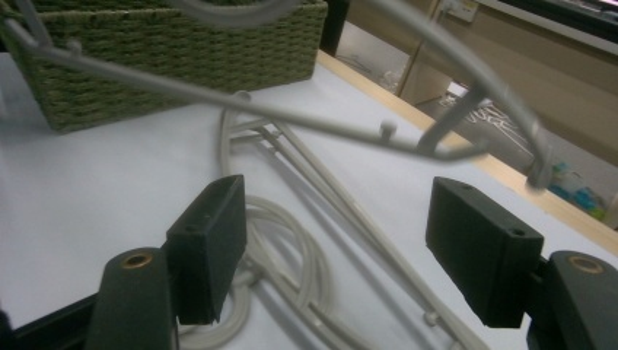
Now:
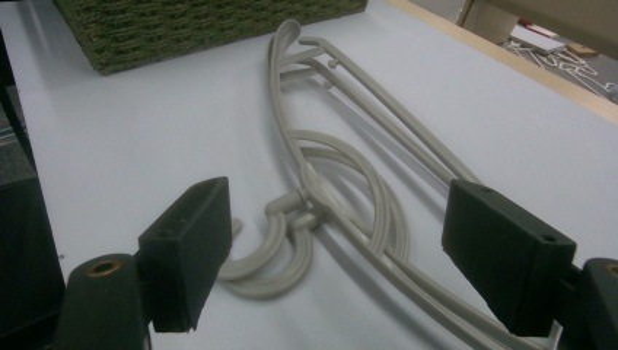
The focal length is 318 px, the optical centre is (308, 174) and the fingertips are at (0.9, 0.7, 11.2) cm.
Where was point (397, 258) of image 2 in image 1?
[321, 312]
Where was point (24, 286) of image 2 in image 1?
out of view
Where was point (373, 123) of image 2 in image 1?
[310, 185]
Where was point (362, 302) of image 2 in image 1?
out of view
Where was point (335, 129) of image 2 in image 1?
[274, 189]
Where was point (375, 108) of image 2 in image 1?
[312, 172]
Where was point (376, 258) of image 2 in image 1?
[302, 312]
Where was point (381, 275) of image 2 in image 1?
[306, 328]
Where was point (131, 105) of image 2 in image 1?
[88, 165]
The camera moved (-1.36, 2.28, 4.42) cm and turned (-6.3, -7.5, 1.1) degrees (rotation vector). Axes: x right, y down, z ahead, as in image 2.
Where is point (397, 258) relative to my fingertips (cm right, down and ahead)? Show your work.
Same point in image 1: (321, 312)
Lens distortion: small
Without the rotation = (321, 312) rotated by (6.3, 7.5, -1.1) degrees = (364, 273)
Disparity in x = 364 − 397 = -33 px
Pixels from centre = 364 − 308 = 56 px
Depth = (focal length × move right − pixels from centre × move ahead) / disparity = (318 × (-1.36) − 56 × 4.42) / (-33) = (-432.48 − 247.52) / (-33) = -680 / (-33) = 20.6 cm
Right of the camera = (x − centre x) × depth / focal length = (397 − 308) × 20.6 / 318 = 5.8 cm
Down from the camera = (y − centre y) × depth / focal length = (258 − 174) × 20.6 / 318 = 5.4 cm
From the fingertips = (right, down, depth) − fingertips = (5.8, 5.4, 20.6) − (0.9, 0.7, 11.2) = (4.9, 4.7, 9.4) cm
Between the fingers? no
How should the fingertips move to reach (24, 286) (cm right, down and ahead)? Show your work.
Same point in image 1: out of view, so can't triangulate
Depth by eye ≈ 18.4 cm
Right of the camera ≈ -16.6 cm
Down from the camera ≈ 6.5 cm
From the fingertips = (right, down, depth) − fingertips = (-16.6, 6.5, 18.4) − (0.9, 0.7, 11.2) = (-17.5, 5.8, 7.2) cm
Between the fingers? no
